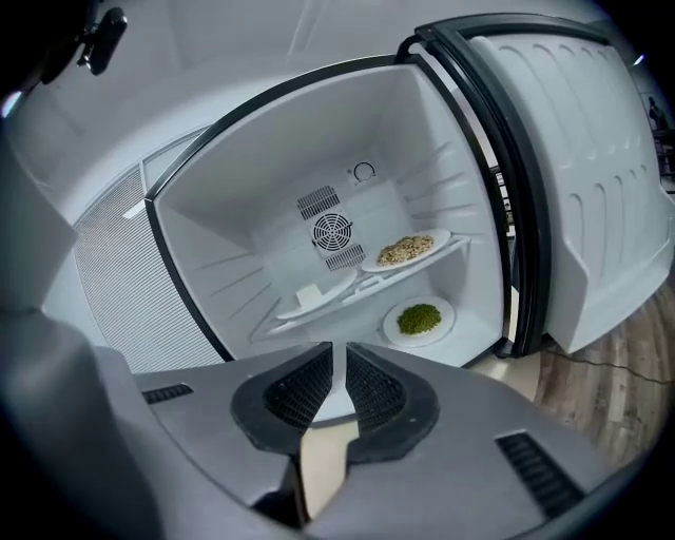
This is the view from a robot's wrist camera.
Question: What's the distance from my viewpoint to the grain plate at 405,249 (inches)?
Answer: 8.7 inches

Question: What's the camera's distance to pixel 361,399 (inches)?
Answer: 3.3 inches

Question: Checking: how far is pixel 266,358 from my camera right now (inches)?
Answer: 3.0 inches

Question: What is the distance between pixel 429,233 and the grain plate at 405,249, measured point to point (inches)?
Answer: 2.7 inches

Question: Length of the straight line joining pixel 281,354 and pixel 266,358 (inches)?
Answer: 0.4 inches

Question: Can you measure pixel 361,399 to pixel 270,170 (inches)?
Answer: 12.0 inches

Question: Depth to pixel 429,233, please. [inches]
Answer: 9.6 inches

